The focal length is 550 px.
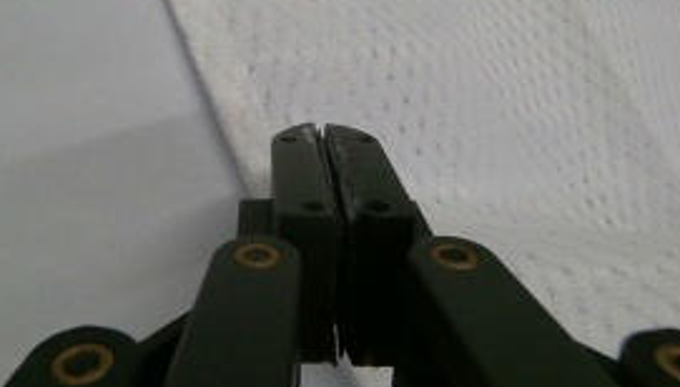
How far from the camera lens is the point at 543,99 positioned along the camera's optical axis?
0.607 ft

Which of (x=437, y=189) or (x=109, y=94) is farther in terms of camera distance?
(x=437, y=189)

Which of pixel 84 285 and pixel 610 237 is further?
pixel 610 237

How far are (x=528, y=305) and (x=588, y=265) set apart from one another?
4.33 inches

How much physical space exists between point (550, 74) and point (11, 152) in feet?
0.54

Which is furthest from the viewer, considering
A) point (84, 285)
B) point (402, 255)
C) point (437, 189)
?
point (437, 189)

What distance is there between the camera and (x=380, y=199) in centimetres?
8.3

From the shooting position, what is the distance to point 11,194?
0.10 meters

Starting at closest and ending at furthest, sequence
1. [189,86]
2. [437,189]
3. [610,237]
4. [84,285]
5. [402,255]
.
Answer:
1. [402,255]
2. [84,285]
3. [189,86]
4. [437,189]
5. [610,237]

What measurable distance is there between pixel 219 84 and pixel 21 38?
4.4 cm

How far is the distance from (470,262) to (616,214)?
13.1 centimetres

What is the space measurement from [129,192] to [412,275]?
0.07 metres

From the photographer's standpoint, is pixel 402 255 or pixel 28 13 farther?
pixel 28 13

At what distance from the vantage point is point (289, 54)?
0.14m

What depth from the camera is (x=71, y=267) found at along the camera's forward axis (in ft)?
0.33

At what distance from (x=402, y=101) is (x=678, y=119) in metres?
0.12

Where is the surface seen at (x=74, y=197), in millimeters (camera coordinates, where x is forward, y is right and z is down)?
(105, -54, 1)

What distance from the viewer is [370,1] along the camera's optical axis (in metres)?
0.16

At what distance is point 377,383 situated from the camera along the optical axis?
0.12m

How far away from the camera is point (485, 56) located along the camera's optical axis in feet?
0.59

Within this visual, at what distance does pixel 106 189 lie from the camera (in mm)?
109

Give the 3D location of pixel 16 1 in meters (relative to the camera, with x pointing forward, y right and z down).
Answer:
(0.108, -0.070, -0.042)

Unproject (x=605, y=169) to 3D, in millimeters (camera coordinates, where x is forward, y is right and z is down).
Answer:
(189, 85, -8)
